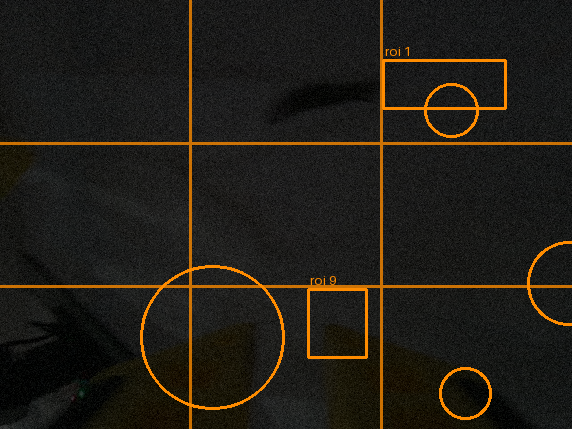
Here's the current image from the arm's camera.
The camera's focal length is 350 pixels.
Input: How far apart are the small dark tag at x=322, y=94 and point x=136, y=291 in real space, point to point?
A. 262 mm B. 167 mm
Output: A
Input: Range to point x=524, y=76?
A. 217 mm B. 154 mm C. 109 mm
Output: C
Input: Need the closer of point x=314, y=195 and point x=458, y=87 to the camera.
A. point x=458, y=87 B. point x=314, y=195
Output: A
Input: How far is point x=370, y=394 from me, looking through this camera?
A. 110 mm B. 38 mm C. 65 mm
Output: C
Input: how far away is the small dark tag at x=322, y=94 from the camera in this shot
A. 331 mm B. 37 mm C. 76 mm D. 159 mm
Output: D
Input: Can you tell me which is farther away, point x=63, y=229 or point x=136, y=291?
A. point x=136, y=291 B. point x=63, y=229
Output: B
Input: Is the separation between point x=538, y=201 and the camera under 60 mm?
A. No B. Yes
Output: A
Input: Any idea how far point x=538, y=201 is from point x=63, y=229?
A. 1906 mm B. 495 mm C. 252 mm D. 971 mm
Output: B
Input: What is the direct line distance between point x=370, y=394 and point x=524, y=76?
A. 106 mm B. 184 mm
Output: A
